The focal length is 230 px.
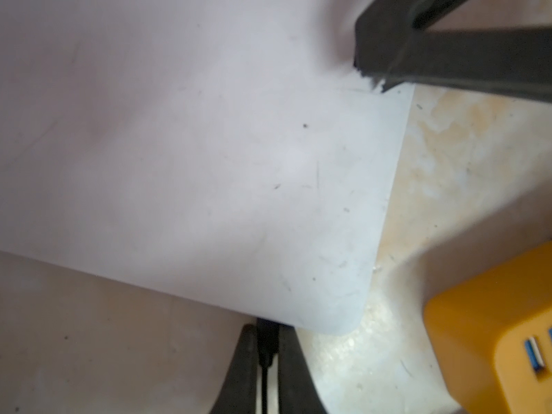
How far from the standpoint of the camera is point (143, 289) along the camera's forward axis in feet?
0.303

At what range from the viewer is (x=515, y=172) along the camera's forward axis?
0.371 ft

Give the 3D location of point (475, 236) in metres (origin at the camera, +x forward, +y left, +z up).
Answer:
(0.110, -0.090, -0.013)

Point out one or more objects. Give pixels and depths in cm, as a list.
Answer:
- silver laptop [182, 161]: 8.2 cm
- black charger plug [267, 337]: 9.1 cm
- orange power strip [511, 322]: 8.3 cm

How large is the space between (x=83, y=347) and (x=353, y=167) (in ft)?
0.410

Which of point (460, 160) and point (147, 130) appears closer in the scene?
point (147, 130)

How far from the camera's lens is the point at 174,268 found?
8.2 cm

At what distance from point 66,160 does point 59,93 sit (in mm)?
22

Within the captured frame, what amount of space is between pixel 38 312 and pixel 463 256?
0.180m

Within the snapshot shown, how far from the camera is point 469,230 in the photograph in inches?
4.33

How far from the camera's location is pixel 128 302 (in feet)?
0.301

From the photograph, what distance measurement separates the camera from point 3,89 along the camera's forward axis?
0.246 feet

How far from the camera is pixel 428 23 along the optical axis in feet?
0.227

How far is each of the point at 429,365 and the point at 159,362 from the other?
117 mm

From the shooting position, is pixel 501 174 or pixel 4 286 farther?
pixel 501 174

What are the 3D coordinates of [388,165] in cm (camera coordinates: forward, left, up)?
(9.1, -4.3, 1.5)

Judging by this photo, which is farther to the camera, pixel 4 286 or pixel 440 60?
pixel 4 286

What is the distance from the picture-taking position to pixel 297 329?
0.330 ft
